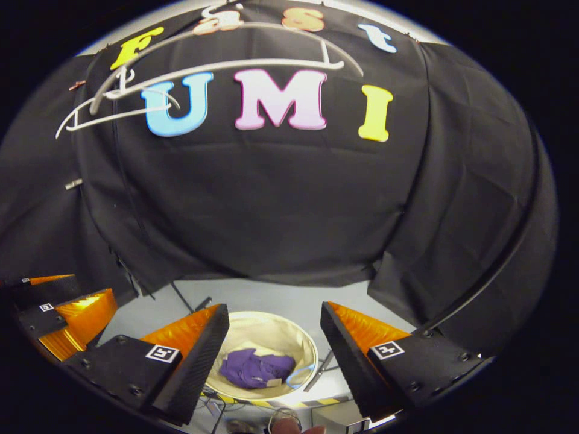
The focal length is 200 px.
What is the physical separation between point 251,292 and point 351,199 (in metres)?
0.873

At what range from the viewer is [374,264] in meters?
1.258

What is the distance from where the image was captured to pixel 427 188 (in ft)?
2.641

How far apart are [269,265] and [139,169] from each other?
0.917 m

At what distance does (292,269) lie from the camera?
1.159 metres

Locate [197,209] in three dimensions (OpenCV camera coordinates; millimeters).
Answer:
(-419, -41, 812)

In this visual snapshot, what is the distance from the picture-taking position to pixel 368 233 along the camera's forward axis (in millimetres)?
1059

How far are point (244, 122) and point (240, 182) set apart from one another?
286 millimetres

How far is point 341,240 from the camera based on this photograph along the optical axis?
1.058 m

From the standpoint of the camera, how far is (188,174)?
27.94 inches

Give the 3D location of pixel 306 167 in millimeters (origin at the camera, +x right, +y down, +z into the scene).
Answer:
(70, -228, 766)

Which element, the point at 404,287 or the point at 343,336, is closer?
the point at 343,336

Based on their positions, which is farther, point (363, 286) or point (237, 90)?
point (363, 286)

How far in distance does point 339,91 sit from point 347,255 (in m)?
1.016

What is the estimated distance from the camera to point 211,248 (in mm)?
963

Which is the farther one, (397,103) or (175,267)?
(175,267)

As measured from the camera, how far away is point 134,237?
797 millimetres
